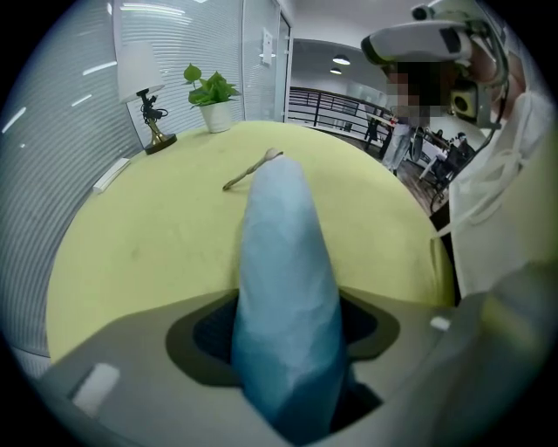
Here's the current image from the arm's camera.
### From the camera, how far is the spot at pixel (276, 142)? Reply in plain English.
Looking through the camera, the spot at pixel (276, 142) is about 12.1 inches away.

### What's the distance from my viewpoint to the spot at pixel (178, 119)? Reply in plain English.
The spot at pixel (178, 119) lies at roughly 20.0 inches from the camera.

### I want the depth gap: how far behind the spot at pixel (162, 271) is the spot at pixel (343, 109)? Reply in plain English.
From the camera, the spot at pixel (343, 109) is more distant than the spot at pixel (162, 271) by 90.2 inches.

### Can you see whether the spot at pixel (281, 104) or the spot at pixel (283, 150) is farther from the camera? Reply in plain English.
From the camera's viewpoint, the farther of the spot at pixel (281, 104) and the spot at pixel (283, 150) is the spot at pixel (281, 104).

### What's the range from the camera to the spot at pixel (293, 120)? Reply in plain English.
The distance from the camera to the spot at pixel (293, 120) comes out to 114.5 inches.

### Give the 3D distance separating the spot at pixel (162, 271) and the spot at pixel (281, 104). Reply in plain English.
The vector from the spot at pixel (162, 271) to the spot at pixel (281, 104) has a length of 135.2 inches.

